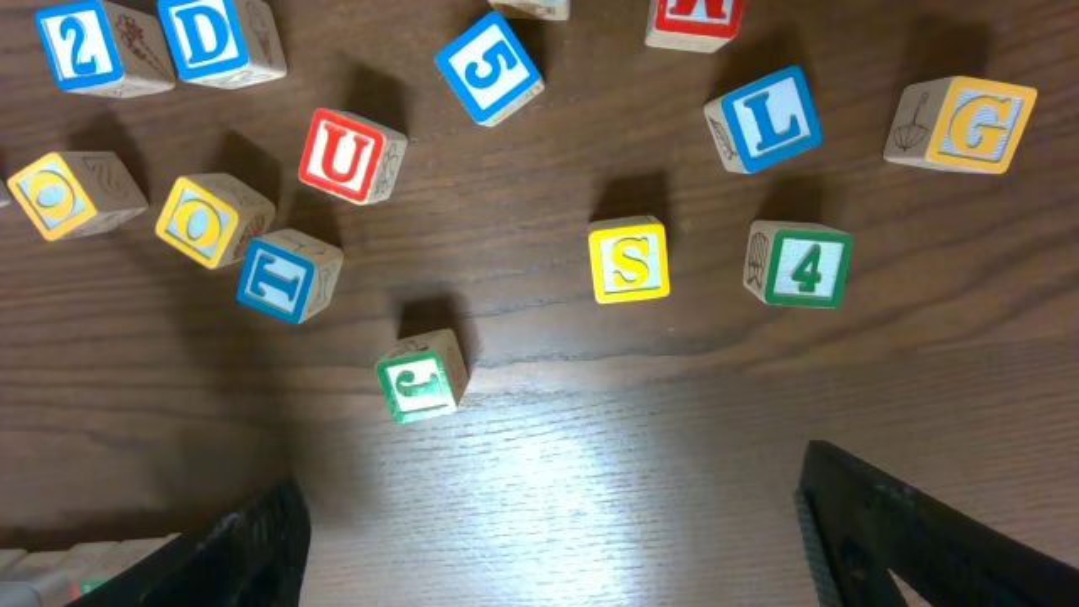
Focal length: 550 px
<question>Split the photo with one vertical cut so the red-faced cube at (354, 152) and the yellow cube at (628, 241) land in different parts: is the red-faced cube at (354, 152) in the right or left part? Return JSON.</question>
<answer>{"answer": "left"}</answer>
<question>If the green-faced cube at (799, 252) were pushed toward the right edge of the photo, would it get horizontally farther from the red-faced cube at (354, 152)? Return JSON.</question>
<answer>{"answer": "yes"}</answer>
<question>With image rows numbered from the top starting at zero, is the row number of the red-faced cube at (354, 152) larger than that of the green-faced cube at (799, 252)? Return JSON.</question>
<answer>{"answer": "no"}</answer>
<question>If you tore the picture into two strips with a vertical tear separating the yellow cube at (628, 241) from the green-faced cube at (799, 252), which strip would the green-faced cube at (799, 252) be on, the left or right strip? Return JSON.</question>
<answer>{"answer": "right"}</answer>
